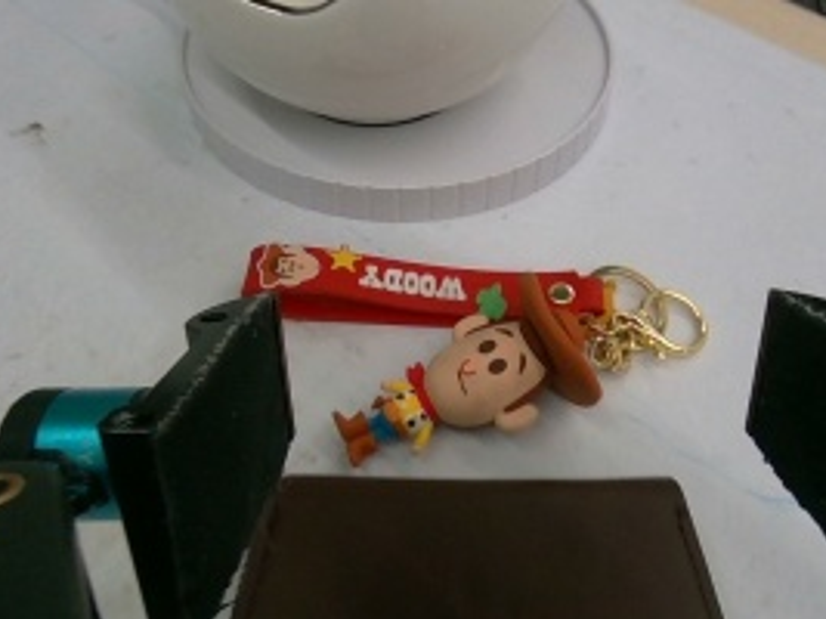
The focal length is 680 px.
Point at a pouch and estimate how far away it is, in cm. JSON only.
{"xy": [477, 608], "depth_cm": 13.7}
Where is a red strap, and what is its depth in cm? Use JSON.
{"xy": [391, 286], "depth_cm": 20.3}
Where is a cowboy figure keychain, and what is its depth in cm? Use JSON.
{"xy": [484, 372], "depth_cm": 17.5}
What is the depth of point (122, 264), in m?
0.214
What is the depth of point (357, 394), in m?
0.194
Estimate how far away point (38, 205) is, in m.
0.225
